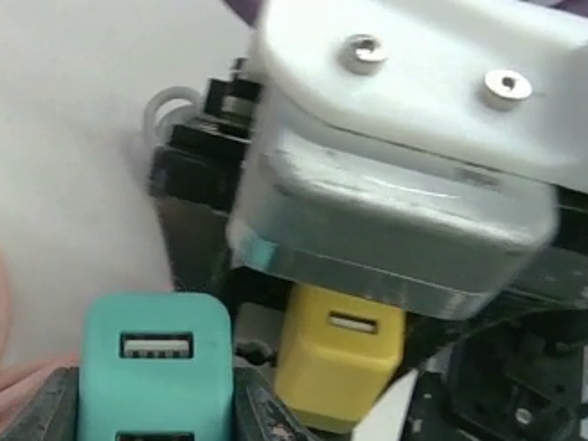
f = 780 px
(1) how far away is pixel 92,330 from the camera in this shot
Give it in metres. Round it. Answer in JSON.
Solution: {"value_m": 0.13}
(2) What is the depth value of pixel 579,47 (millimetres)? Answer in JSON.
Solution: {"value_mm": 117}
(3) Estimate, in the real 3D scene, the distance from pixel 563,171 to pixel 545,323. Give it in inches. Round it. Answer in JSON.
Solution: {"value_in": 13}
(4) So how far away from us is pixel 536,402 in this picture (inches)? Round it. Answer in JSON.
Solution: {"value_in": 16}
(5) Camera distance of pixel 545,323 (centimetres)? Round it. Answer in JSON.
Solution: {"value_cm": 43}
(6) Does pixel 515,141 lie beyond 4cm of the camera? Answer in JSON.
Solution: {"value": true}
